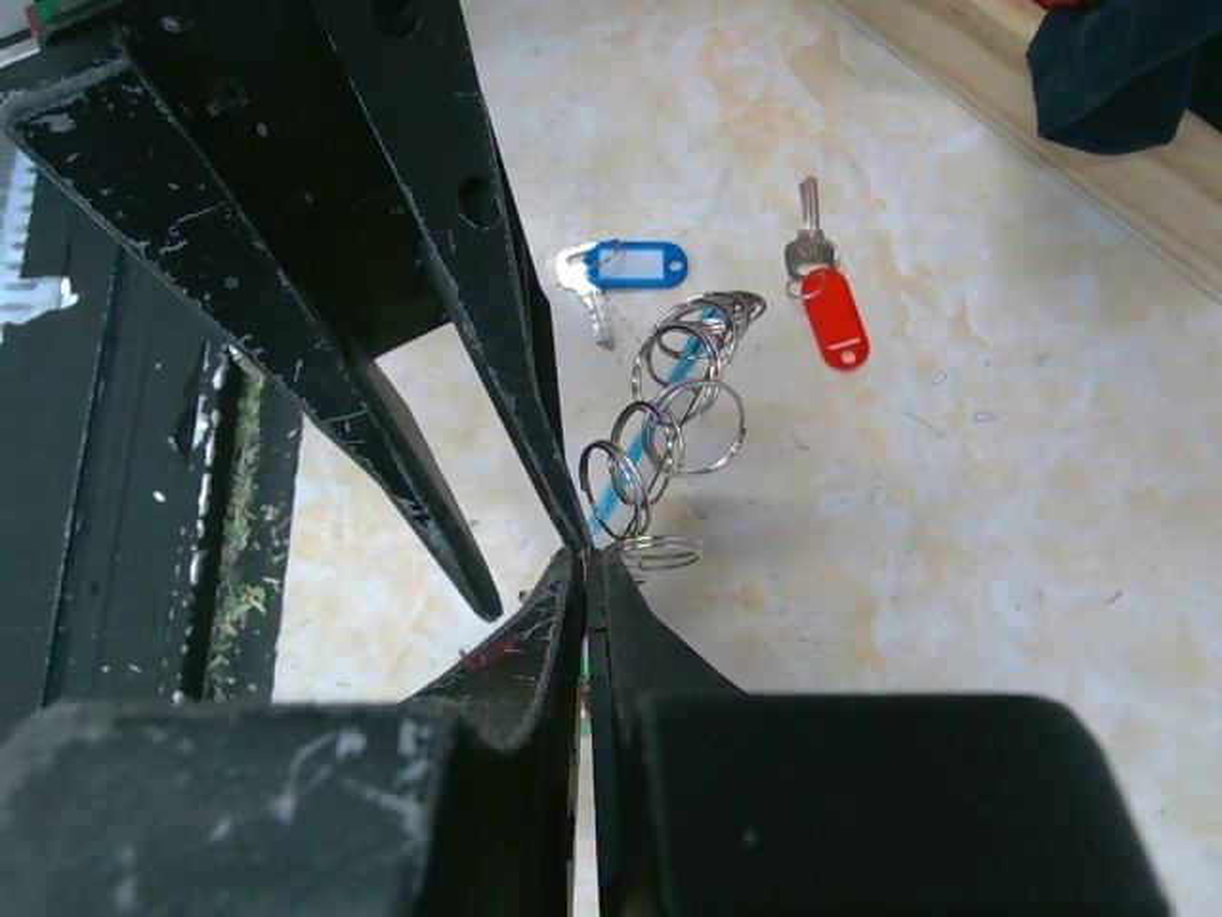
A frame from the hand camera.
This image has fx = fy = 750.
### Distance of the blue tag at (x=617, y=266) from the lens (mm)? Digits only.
350

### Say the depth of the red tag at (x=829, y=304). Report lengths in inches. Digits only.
13.3

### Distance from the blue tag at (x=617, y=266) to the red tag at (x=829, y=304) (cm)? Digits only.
9.9

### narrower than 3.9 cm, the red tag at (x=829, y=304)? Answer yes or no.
Yes

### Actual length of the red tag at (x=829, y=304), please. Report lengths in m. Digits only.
0.048

